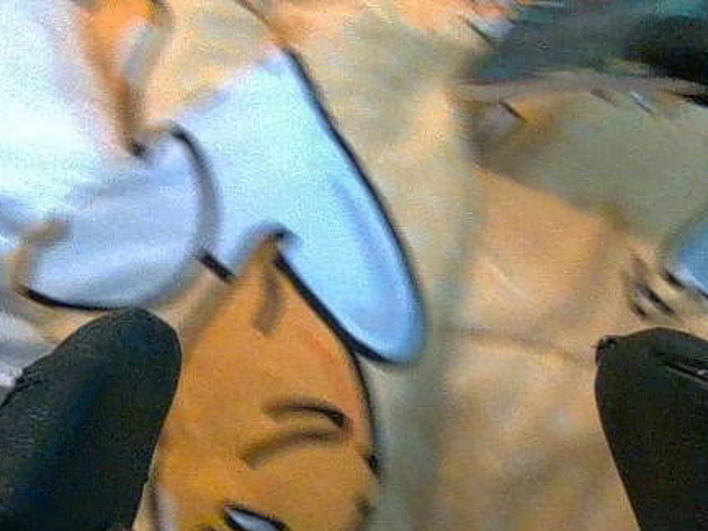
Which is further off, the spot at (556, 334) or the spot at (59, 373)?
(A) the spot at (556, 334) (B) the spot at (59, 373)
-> A
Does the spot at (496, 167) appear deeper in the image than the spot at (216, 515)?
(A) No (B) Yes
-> B
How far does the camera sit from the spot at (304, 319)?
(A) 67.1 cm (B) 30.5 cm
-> B
